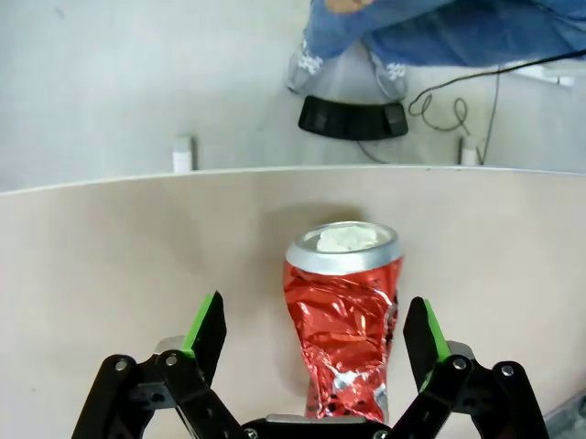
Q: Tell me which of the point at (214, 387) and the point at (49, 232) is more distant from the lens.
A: point at (214, 387)
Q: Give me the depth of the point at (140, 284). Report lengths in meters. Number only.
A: 0.163
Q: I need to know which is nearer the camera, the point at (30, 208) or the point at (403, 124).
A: point at (30, 208)
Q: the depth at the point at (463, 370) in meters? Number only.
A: 0.089
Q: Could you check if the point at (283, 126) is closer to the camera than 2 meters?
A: yes
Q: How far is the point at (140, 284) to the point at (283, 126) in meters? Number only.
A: 0.836
